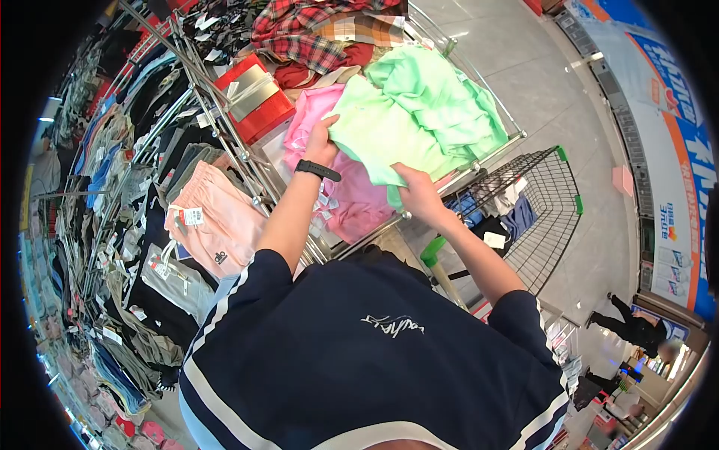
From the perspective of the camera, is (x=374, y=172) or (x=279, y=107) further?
(x=279, y=107)

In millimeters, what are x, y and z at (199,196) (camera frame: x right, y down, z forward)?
(-456, -119, 477)

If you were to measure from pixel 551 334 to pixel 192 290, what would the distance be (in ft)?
5.669

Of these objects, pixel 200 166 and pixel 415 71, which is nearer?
pixel 200 166

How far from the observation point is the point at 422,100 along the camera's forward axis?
0.598m

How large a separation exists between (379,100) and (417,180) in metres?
0.350

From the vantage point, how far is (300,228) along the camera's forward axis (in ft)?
1.295

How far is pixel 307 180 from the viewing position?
1.336 feet

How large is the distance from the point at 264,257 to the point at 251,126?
1.382 ft

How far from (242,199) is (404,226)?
138.2cm

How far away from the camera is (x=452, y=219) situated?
0.395 m

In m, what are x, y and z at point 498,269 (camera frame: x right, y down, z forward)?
(0.224, 0.048, 0.359)

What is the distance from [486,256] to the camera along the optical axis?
0.370 metres

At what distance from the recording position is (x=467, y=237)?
14.99 inches

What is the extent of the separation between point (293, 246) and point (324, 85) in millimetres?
525

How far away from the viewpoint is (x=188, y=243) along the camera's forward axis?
0.494 meters

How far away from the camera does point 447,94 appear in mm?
581

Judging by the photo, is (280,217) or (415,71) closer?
(280,217)

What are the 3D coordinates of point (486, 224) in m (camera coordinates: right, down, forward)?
(0.554, -0.083, 1.007)

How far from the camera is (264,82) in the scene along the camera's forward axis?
19.28 inches

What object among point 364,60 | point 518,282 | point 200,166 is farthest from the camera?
point 364,60

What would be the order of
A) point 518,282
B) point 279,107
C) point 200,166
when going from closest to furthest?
point 518,282
point 200,166
point 279,107

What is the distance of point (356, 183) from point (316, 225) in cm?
17.6
